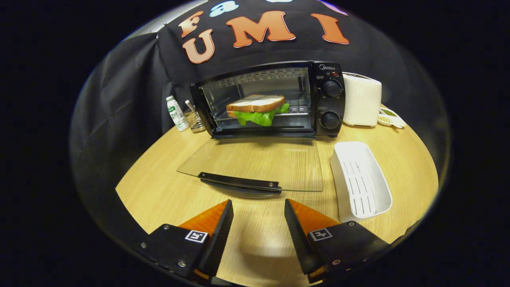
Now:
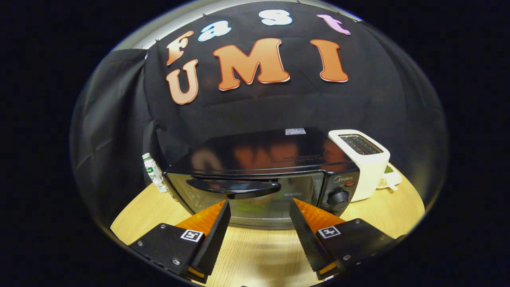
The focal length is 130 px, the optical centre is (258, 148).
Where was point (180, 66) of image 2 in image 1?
[195, 36]
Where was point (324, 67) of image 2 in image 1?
[326, 32]
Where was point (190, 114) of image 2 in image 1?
[207, 70]
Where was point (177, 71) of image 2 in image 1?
[193, 39]
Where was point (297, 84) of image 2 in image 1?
[302, 42]
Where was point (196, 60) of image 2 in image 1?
[210, 29]
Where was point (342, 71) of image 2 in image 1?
[342, 36]
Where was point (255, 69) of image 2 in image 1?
[264, 31]
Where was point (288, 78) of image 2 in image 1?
[294, 37]
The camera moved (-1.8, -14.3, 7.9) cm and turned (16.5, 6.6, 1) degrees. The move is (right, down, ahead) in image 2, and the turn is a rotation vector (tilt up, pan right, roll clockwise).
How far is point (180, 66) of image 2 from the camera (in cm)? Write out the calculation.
Same point in image 1: (195, 36)
Lens distortion: too large to triangulate
Depth: about 53.8 cm
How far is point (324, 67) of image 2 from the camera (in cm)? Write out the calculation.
Same point in image 1: (326, 32)
Lens distortion: too large to triangulate
Depth: about 42.7 cm
